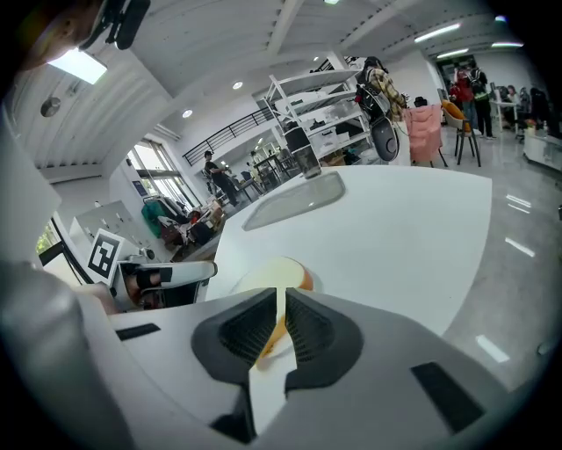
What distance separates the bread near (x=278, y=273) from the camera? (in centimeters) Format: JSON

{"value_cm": 17.1}

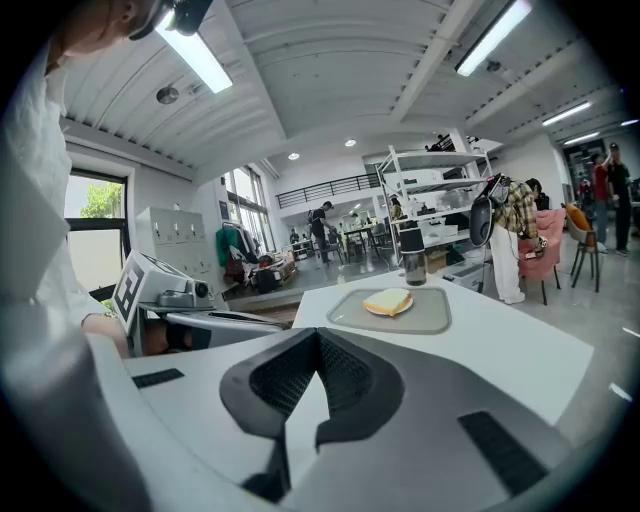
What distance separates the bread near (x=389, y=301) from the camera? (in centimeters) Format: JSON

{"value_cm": 41.8}

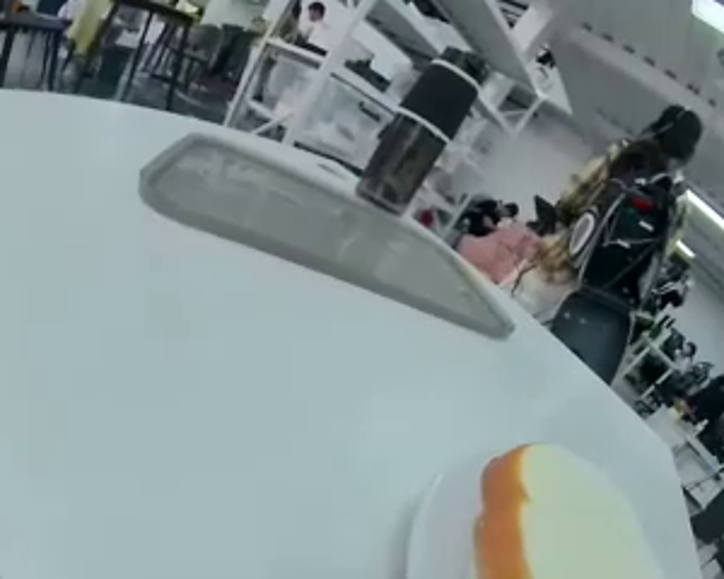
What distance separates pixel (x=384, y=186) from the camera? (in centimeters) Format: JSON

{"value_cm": 55.6}

